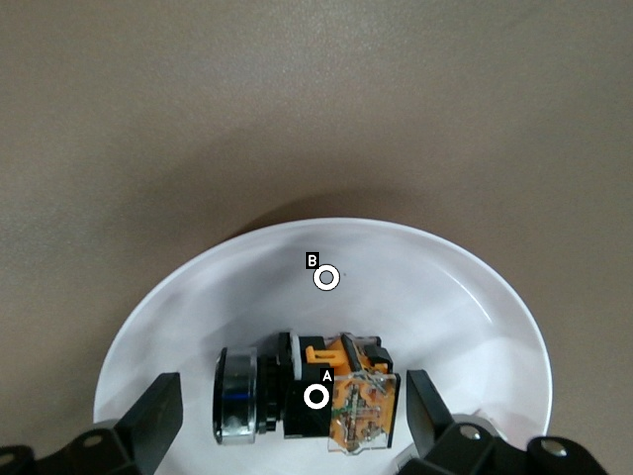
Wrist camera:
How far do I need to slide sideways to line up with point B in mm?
right: 14 mm
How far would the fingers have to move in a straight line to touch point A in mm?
29 mm
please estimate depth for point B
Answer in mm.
151 mm
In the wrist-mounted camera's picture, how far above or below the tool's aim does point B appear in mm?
up: 46 mm
